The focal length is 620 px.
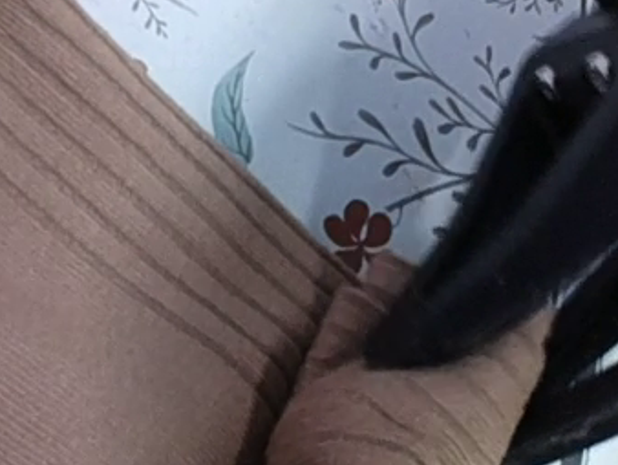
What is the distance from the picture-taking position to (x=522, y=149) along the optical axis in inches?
4.58

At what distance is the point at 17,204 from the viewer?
0.320 feet

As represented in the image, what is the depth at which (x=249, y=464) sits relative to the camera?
0.333ft

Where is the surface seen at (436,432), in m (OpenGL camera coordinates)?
(0.019, -0.030, -0.089)

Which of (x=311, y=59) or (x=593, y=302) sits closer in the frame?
(x=593, y=302)

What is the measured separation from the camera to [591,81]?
0.343ft

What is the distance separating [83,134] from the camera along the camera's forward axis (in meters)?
0.107

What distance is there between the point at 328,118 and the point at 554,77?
0.174 feet

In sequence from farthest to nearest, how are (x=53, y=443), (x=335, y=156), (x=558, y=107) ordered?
(x=335, y=156)
(x=558, y=107)
(x=53, y=443)

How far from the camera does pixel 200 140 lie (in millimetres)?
121

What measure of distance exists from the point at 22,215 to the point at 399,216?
82mm

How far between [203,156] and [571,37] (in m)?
0.074

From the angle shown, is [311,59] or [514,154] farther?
[311,59]

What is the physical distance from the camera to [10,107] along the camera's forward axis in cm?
10.2

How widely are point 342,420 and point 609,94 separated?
6.1 centimetres

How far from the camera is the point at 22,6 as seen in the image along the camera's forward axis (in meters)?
0.107

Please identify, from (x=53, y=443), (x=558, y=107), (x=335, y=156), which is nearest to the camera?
(x=53, y=443)

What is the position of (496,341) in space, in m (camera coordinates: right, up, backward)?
(0.031, -0.019, -0.101)

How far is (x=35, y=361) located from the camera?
0.290 ft

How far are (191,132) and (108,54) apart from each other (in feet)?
0.076

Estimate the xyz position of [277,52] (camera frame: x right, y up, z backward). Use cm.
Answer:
(-0.8, 4.2, -14.3)

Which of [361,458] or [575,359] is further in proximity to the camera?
[575,359]
